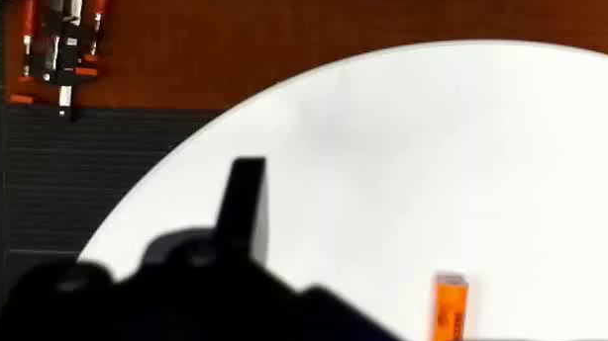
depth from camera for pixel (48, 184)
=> I'd say 125.7 centimeters.
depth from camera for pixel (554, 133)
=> I'd say 43.9 centimeters.
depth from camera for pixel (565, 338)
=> I'd say 45.8 centimeters.
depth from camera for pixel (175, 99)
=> I'd say 121.8 centimeters.
